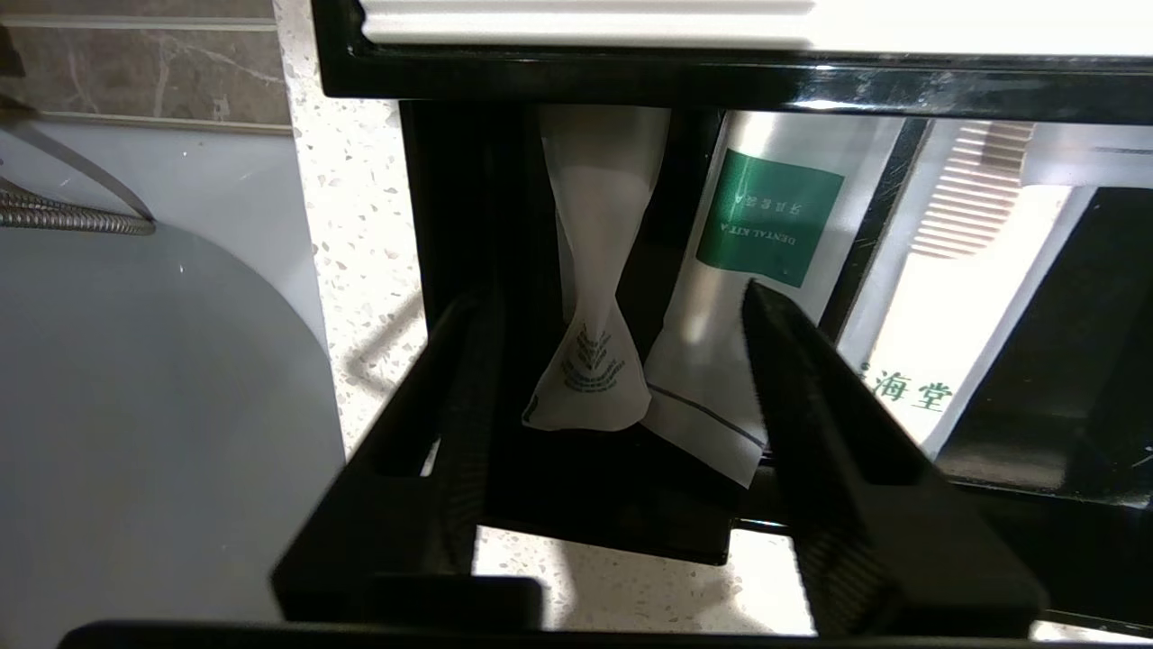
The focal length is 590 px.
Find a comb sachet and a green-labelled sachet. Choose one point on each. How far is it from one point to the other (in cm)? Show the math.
Comb sachet: at (955, 261), depth: about 14.5 cm
Green-labelled sachet: at (766, 224), depth: about 14.2 cm
Gap in the image plane: about 4.9 cm
Depth gap = 14.5 - 14.2 = 0.3 cm
Straight-line distance = sqrt(gap in the image plane^2 + depth gap^2) = sqrt(4.9^2 + 0.3^2) = 4.9 cm
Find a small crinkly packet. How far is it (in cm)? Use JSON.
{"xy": [591, 298], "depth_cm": 15.6}
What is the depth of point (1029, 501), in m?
0.167
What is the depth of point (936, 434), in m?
0.165
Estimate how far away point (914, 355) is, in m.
0.157
